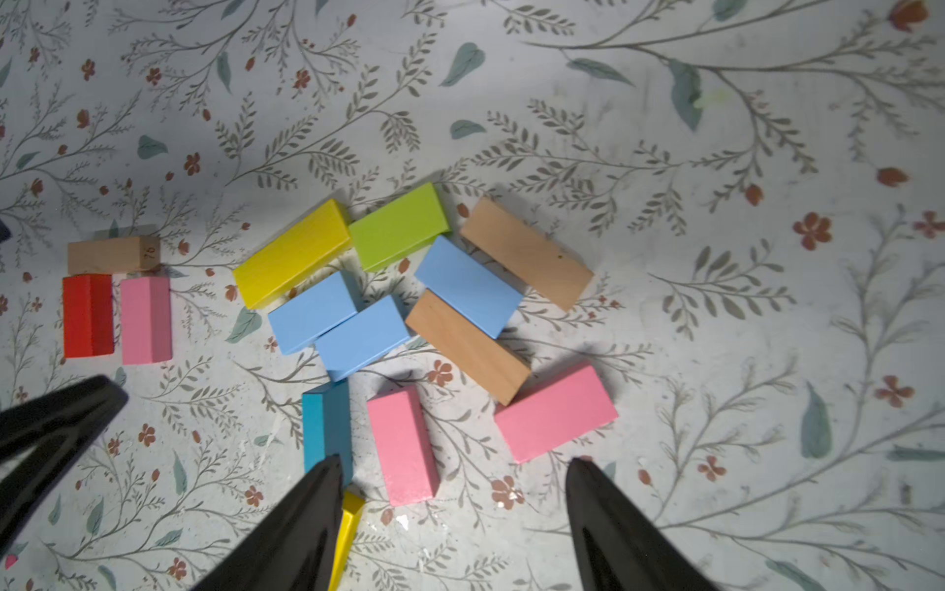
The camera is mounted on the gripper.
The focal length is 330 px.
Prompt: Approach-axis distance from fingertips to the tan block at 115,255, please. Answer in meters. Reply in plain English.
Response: The approach-axis offset between the TCP and the tan block at 115,255 is 0.172 m.

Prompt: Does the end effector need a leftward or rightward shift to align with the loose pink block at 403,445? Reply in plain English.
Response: Relative to my fingers, the loose pink block at 403,445 is on my left.

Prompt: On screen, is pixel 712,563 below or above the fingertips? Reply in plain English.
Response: In the photo, pixel 712,563 is below the fingertips.

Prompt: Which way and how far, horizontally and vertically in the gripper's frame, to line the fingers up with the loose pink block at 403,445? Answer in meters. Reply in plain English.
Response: The alignment correction needed for the loose pink block at 403,445 in the tool frame is 0.034 m left and 0.079 m down.

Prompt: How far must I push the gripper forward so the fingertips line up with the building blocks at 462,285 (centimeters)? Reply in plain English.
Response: In the pointing direction, the distance still to close between the jaws and the building blocks at 462,285 is 11.1 cm.

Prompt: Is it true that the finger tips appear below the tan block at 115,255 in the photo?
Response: Yes.

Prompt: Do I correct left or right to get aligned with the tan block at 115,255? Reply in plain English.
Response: Relative to the gripper, the tan block at 115,255 is on the left.

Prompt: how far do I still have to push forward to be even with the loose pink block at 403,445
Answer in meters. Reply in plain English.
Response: To be level with the loose pink block at 403,445, the gripper must still advance 0.076 m.

